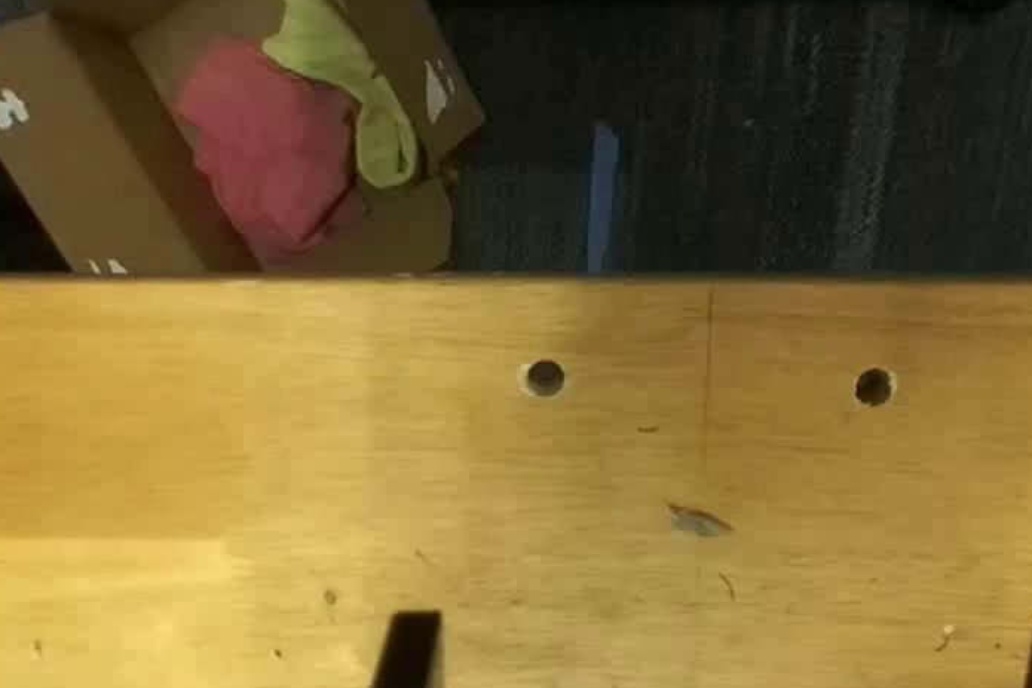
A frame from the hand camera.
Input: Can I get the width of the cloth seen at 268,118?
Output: 16.2 centimeters.
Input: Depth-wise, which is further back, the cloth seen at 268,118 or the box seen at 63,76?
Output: The cloth.
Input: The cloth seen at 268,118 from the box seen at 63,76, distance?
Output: 19.9 centimeters.
